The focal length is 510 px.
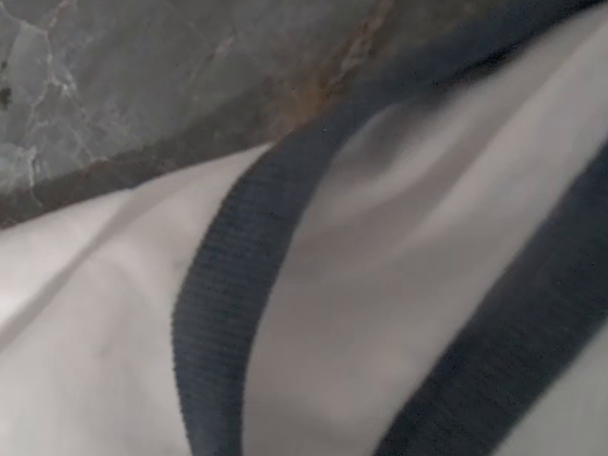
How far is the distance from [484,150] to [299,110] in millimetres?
34

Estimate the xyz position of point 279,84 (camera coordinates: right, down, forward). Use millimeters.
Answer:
(-6, -25, 103)

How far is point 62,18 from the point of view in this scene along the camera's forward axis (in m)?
0.109

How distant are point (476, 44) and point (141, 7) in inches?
2.51

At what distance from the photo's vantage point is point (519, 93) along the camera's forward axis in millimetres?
96

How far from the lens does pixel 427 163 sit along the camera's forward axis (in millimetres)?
98

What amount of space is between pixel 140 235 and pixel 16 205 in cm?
3.4

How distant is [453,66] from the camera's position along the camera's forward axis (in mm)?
97

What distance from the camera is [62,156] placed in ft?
0.362

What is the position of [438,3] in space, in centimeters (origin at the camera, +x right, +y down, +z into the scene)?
(2.2, -3.5, 9.9)

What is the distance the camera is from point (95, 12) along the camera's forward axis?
0.353 ft

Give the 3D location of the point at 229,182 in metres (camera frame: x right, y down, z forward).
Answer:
(-0.016, -0.008, 0.102)

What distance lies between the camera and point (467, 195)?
3.81 inches

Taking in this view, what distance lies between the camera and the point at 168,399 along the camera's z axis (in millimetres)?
104

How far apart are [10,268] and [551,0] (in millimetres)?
116

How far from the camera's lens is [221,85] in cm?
10.5
